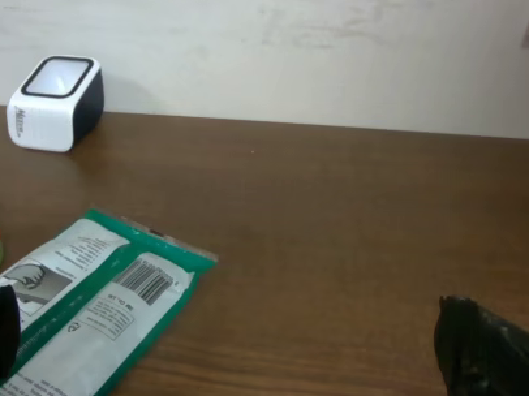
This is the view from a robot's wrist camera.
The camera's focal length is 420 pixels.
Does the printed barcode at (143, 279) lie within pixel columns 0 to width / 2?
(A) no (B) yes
B

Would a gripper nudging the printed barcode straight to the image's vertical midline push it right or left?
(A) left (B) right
B

